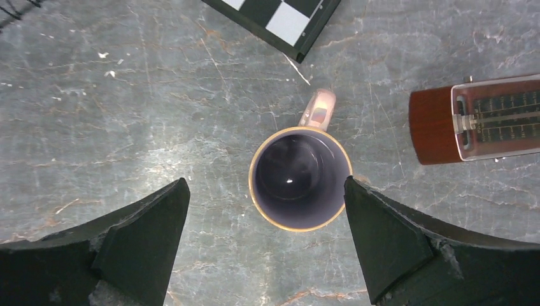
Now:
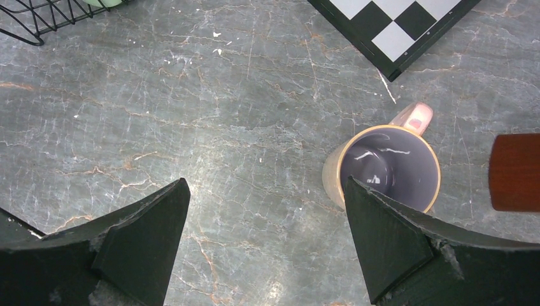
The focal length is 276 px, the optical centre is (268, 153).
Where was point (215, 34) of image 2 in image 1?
[101, 54]
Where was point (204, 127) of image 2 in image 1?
[120, 159]
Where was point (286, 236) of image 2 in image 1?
[236, 245]
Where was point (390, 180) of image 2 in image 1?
[320, 164]
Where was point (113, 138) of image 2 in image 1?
[23, 197]
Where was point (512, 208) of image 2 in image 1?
[435, 162]
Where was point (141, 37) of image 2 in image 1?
[15, 77]
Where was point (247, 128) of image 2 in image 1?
[166, 149]
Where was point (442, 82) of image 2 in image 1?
[350, 52]
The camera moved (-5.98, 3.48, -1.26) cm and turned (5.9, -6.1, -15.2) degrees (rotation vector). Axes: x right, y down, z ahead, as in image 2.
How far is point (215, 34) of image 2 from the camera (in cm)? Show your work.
Match in image 1: (101, 54)
Lens distortion: small
Corrected for the turn = (101, 54) rotated by (-5.9, 6.1, 15.2) degrees = (169, 56)
Parallax in x = 169 - 215 = -46 px
Pixels from centre = 169 - 268 = -99 px
Depth = (focal length × move right - pixels from centre × move ahead) / parallax = (276 × (-5.98) - (-99) × (-1.26)) / (-46) = (-1650.48 - 124.74) / (-46) = -1775.22 / (-46) = 38.6 cm
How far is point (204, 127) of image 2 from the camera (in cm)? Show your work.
Match in image 1: (120, 159)
Lens distortion: small
Corrected for the turn = (120, 159) rotated by (-5.9, 6.1, 15.2) degrees = (155, 153)
Parallax in x = 155 - 204 = -49 px
Pixels from centre = 155 - 268 = -113 px
Depth = (focal length × move right - pixels from centre × move ahead) / parallax = (276 × (-5.98) - (-113) × (-1.26)) / (-49) = (-1650.48 - 142.38) / (-49) = -1792.86 / (-49) = 36.6 cm
